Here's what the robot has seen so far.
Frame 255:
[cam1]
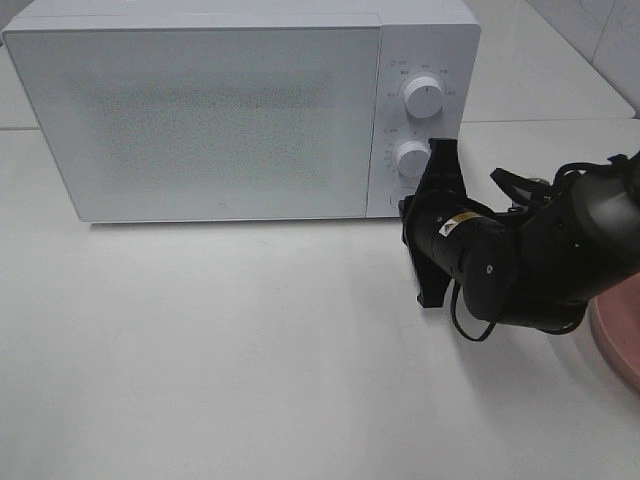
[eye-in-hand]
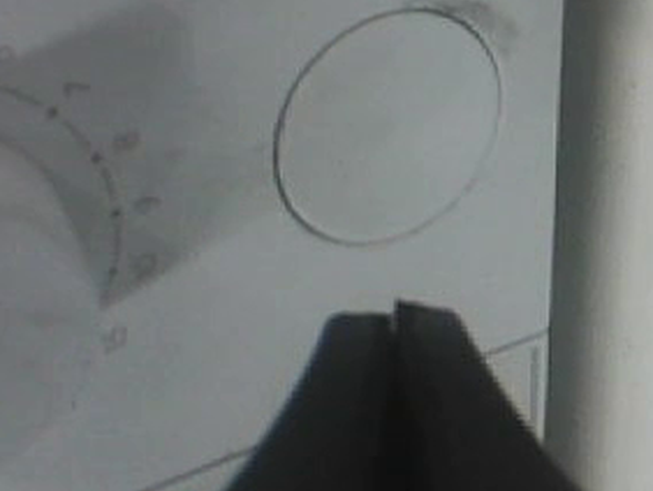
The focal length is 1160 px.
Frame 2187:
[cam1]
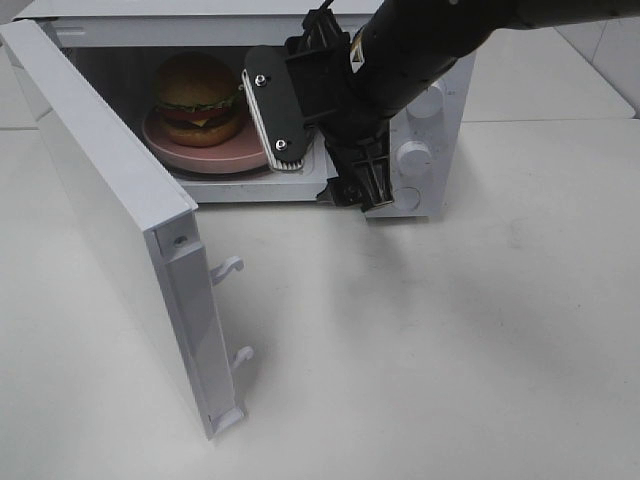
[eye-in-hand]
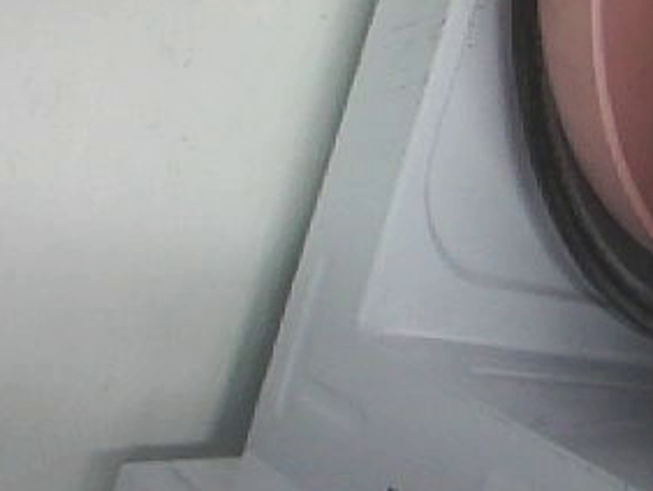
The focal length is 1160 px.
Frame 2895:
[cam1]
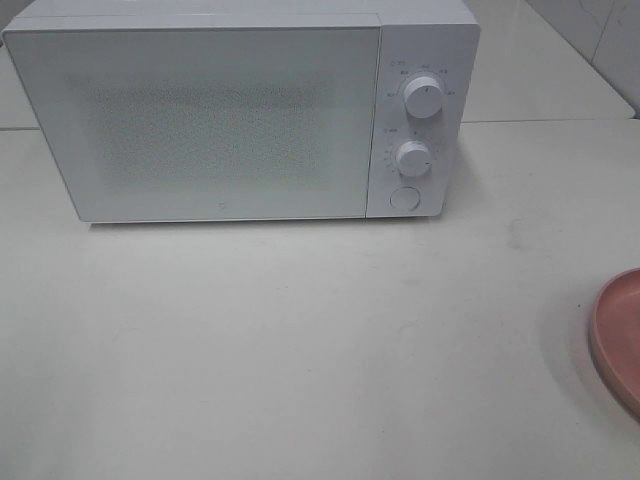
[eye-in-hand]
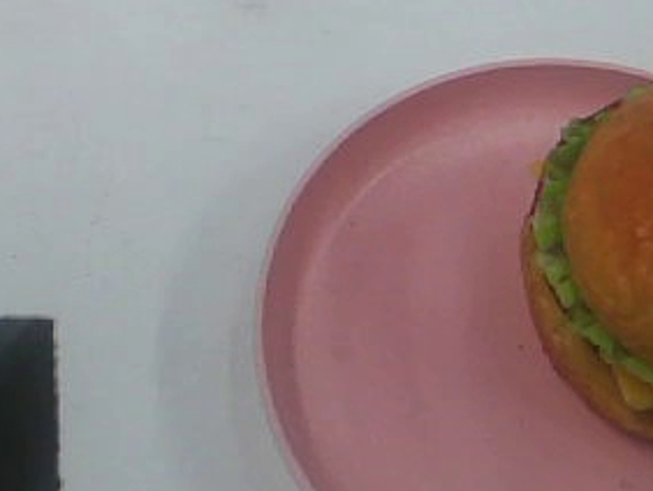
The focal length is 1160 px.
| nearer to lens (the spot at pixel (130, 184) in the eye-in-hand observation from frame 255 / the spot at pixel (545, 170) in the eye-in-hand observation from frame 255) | the spot at pixel (130, 184) in the eye-in-hand observation from frame 255 |
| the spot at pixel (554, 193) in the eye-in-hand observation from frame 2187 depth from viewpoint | 30.2 centimeters |
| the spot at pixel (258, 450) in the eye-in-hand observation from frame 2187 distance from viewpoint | 29.5 centimeters |
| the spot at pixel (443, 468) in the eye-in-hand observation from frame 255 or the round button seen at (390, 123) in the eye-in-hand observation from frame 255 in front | the spot at pixel (443, 468) in the eye-in-hand observation from frame 255 |
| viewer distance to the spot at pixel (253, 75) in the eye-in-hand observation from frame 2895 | 47.0 centimeters |
